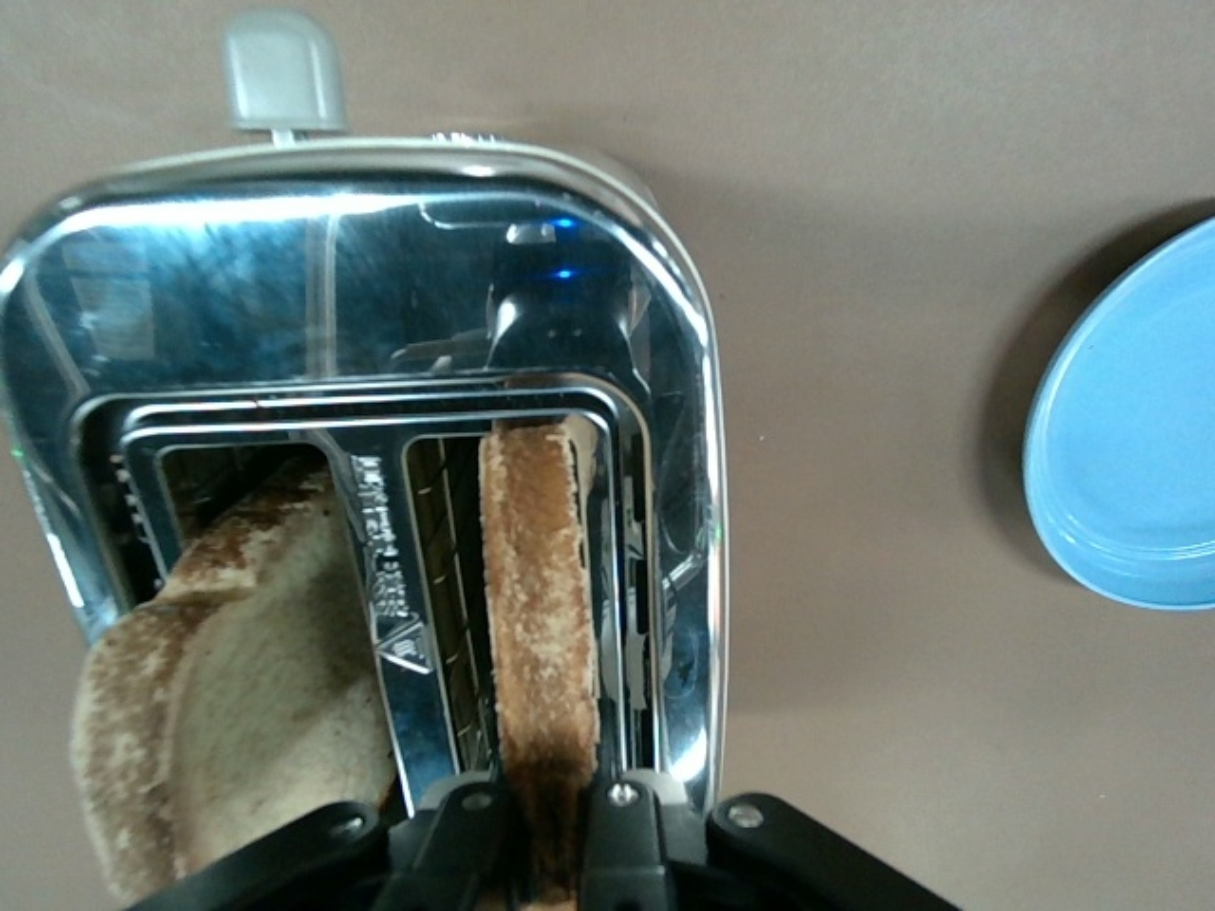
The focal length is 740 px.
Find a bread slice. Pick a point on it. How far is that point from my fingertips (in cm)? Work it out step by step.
Where the fingertips would meet: pixel (567, 742), depth ≈ 16.4 cm
Bread slice: pixel (538, 583), depth ≈ 11.5 cm
Ahead = object depth − fingertip depth = 11.5 − 16.4 = -4.9 cm
Right of the fingertips ≈ -0.1 cm
Down from the fingertips ≈ -4.3 cm
Total distance = √(ahead² + right² + down²) = √((-4.9)² + (-0.1)² + (-4.3)²) = 6.5 cm
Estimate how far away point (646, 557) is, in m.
0.165
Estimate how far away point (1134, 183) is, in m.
0.305
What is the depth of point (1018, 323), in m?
0.328
